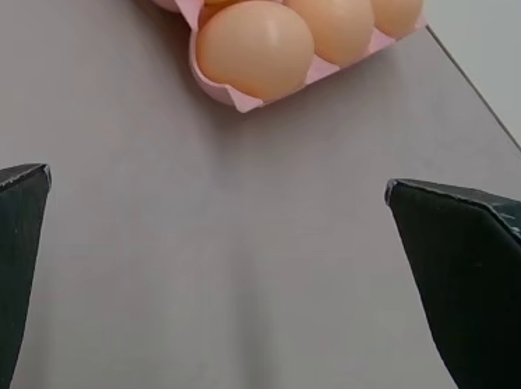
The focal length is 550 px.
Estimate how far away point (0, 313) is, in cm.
7.6
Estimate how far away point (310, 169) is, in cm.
23.1
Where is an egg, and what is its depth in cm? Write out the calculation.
Location: (254, 46)
Edge pixels: (204, 26), (309, 66)
Apparent span = √((309 - 204)² + (66 - 26)²) = 112 px
Real span ≈ 4.2 cm
Depth = focal length · real span / apparent span = 550 · 4.2 / 112 = 20.6 cm
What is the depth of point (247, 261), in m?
0.198
